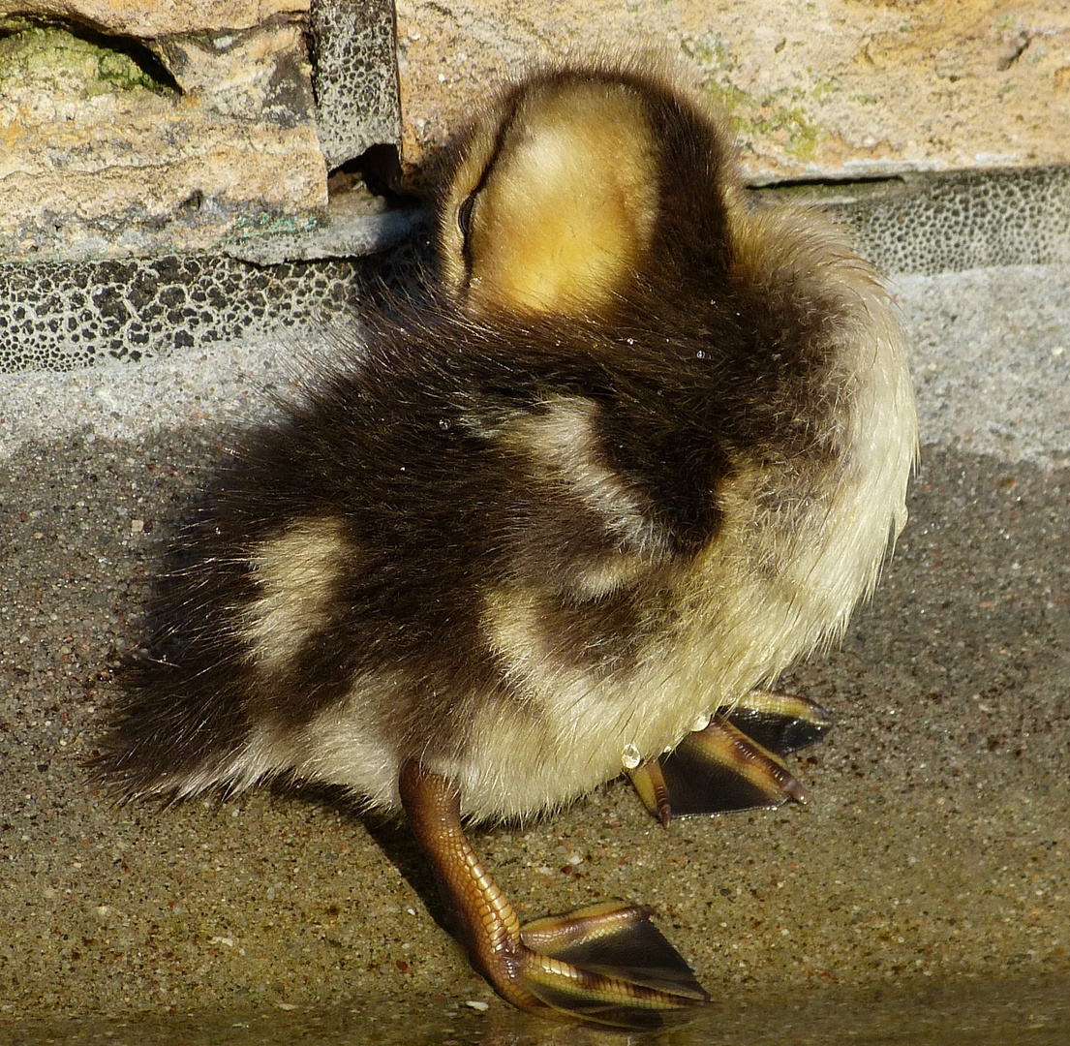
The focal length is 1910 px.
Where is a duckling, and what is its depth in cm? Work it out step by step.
Location: (547, 520)
Edges: (382, 805), (726, 138)
Size in pixels = √((726 − 382)² + (805 − 138)²) = 750 px
True size ≈ 9.2 cm
Depth = focal length × true size / size in pixels = 1910 × 9.2 / 750 = 23.4 cm
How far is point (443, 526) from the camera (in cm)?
22.8
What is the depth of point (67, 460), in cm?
28.7
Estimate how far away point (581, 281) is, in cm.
24.0
